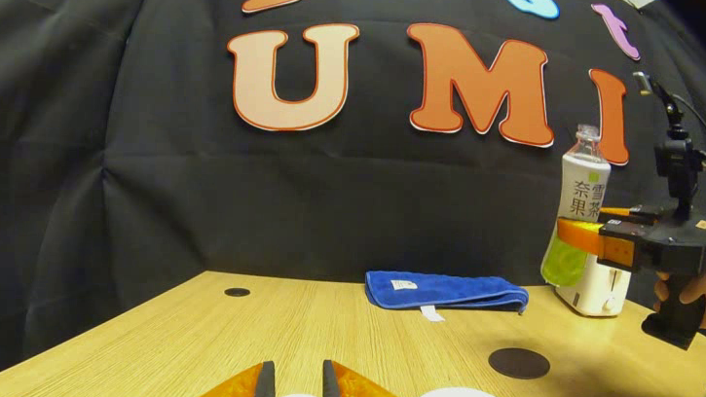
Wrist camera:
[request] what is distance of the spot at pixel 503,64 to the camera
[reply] 64.2 centimeters
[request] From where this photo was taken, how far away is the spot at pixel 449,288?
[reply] 63.4 centimeters
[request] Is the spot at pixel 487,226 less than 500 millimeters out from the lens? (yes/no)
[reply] No
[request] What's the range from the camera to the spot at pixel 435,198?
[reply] 68.5 centimeters
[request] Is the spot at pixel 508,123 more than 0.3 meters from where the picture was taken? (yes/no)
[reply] Yes
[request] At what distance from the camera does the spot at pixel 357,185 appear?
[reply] 68.9 centimeters
